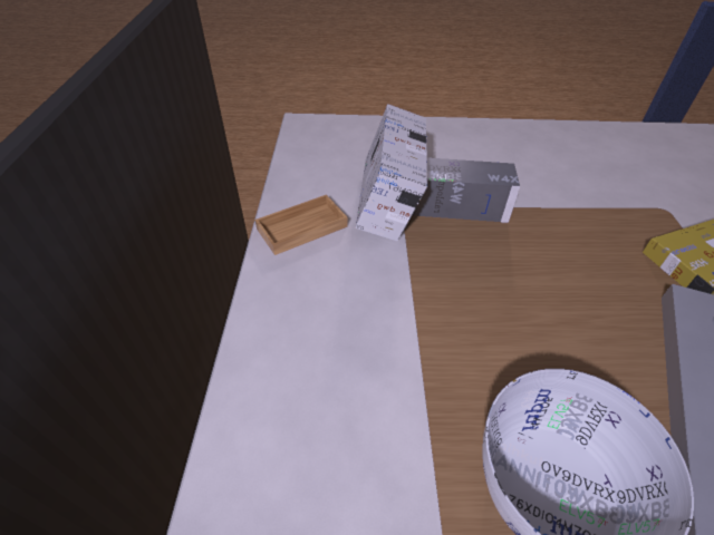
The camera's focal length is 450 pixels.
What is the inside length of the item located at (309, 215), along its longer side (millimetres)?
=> 78
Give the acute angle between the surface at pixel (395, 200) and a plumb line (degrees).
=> 0
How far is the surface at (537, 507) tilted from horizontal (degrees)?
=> 0
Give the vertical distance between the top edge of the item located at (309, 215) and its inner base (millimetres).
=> 11
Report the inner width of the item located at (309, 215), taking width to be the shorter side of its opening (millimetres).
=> 40
